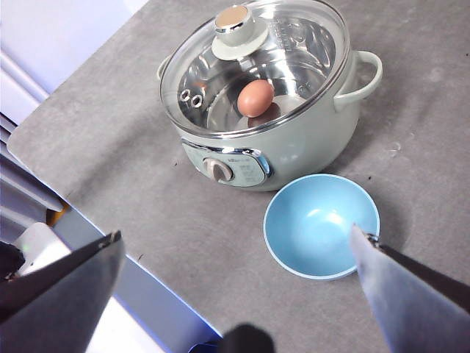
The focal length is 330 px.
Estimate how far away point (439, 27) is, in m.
0.509
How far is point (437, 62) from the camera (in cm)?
47.6
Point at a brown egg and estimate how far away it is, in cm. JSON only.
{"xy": [257, 95], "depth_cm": 44.0}
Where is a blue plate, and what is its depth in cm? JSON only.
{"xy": [311, 216], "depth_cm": 40.4}
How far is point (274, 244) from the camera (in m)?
0.372
